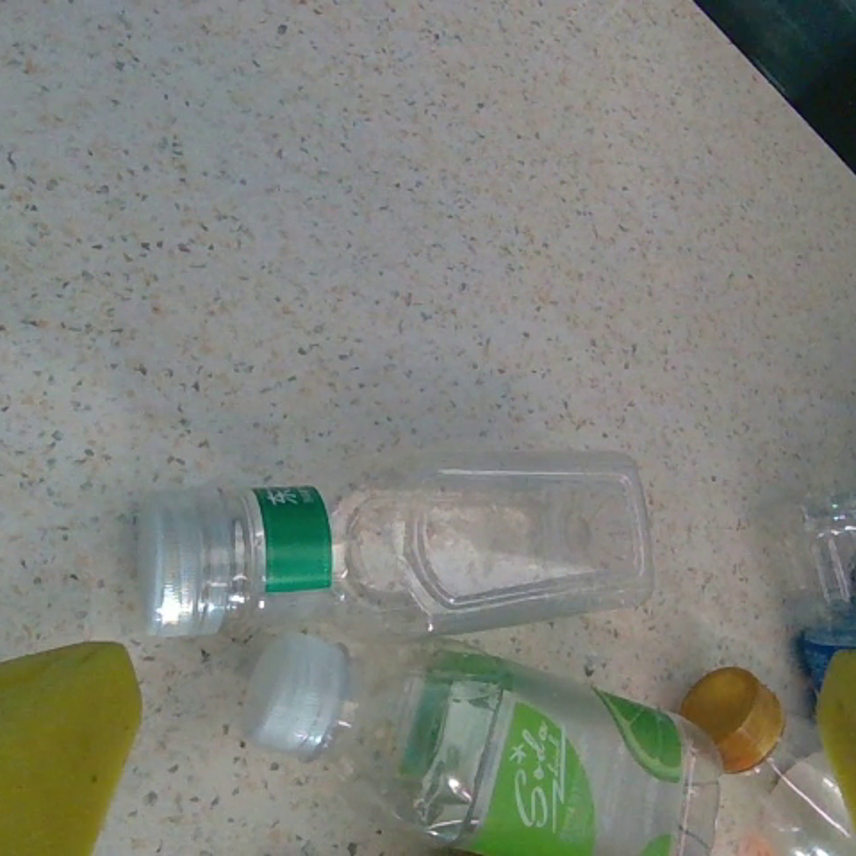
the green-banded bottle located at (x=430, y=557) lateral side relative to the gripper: left
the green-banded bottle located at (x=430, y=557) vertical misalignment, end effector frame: down 53 mm
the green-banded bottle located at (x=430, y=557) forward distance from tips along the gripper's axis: 95 mm
